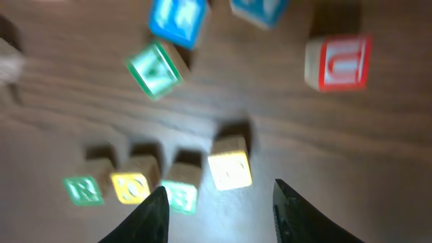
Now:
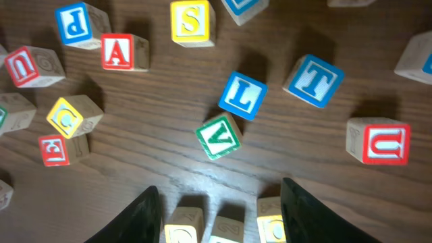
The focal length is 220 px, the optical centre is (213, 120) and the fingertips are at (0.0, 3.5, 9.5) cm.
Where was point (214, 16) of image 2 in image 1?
out of view
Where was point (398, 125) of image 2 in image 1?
[358, 40]
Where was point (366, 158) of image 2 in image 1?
[322, 85]
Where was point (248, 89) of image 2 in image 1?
[184, 9]
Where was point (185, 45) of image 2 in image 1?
out of view
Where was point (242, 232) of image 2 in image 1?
[199, 177]
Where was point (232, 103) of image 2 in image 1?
[166, 27]
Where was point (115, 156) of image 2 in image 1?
[50, 108]
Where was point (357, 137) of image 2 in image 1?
[314, 61]
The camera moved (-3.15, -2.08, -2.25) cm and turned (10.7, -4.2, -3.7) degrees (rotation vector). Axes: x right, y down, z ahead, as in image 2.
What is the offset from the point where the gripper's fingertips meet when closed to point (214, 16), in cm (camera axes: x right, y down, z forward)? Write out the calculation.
In image 1: out of view, so can't triangulate
Depth by eye ~ 18.2 cm
Right of the camera = (x - centre x) * depth / focal length = (214 - 213) * 18.2 / 220 = 0.1 cm
Down from the camera = (y - centre y) * depth / focal length = (16 - 120) * 18.2 / 220 = -8.6 cm
From the fingertips = (right, down, depth) - fingertips = (0.1, -8.6, 18.2) - (0.0, 3.5, 9.5) = (0.1, -12.1, 8.7) cm
Between the fingers? no
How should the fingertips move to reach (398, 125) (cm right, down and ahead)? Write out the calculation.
In image 1: (358, 40)
Lens distortion: small
Corrected for the turn = (358, 40) rotated by (-10.7, 4.2, 3.7) degrees = (379, 91)
Disparity in y = 91 - 125 = -34 px
Pixels from centre = 91 - 120 = -29 px
Depth = (focal length * move down - pixels from centre * move ahead) / disparity = (220 * (-2.08) - (-29) * (-2.25)) / (-34) = (-457.6 - 65.25) / (-34) = -522.85 / (-34) = 15.4 cm
Right of the camera ~ 13.1 cm
Down from the camera ~ 0.4 cm
From the fingertips = (right, down, depth) - fingertips = (13.1, 0.4, 15.4) - (0.0, 3.5, 9.5) = (13.1, -3.1, 5.9) cm
Between the fingers? no
